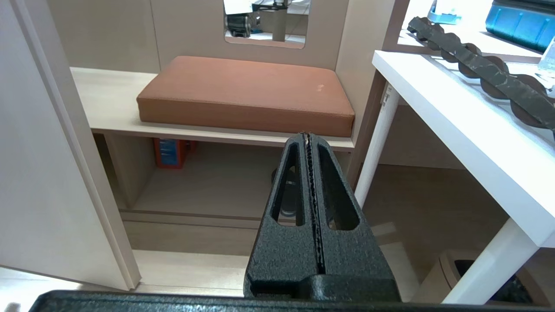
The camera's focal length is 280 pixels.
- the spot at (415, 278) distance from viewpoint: 102cm
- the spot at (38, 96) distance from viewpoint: 51cm
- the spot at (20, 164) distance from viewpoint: 63cm
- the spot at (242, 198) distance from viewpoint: 118cm
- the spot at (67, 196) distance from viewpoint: 67cm
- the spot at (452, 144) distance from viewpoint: 40cm
